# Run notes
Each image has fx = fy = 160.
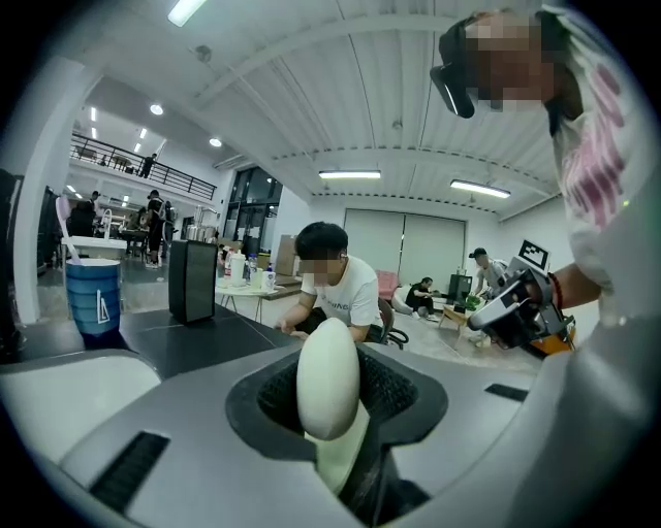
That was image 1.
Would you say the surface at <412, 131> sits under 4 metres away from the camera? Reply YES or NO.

YES.

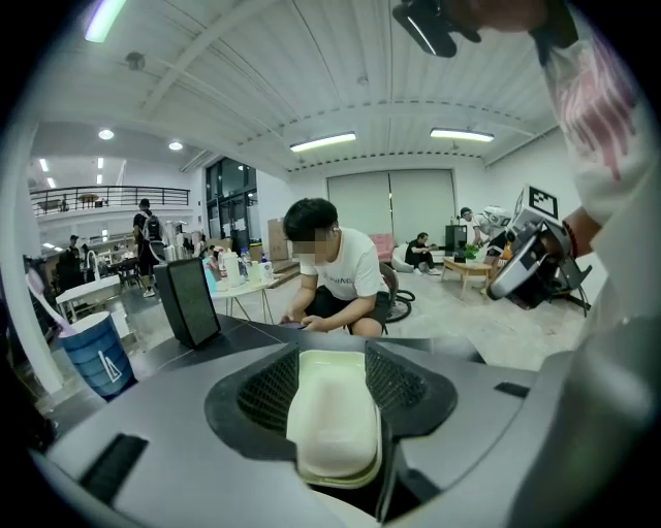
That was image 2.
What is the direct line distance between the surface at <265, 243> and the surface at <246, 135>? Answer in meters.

Around 3.17 metres.

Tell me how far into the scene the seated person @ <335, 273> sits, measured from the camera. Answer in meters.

Around 0.77 metres.

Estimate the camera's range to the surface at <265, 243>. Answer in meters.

Around 4.76 metres.

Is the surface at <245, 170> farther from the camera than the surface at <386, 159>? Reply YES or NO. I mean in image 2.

YES.

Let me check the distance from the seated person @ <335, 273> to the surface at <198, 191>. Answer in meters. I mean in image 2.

Around 7.58 metres.

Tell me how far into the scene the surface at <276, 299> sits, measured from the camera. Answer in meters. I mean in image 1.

Around 3.17 metres.

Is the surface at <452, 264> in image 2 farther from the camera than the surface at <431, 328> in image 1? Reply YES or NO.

NO.

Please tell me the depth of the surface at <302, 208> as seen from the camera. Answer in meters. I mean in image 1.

Around 4.77 metres.

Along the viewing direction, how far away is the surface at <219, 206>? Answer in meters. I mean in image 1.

Around 5.86 metres.

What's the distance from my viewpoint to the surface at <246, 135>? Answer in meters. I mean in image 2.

Around 2.15 metres.

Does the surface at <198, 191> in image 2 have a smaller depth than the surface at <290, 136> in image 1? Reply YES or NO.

NO.

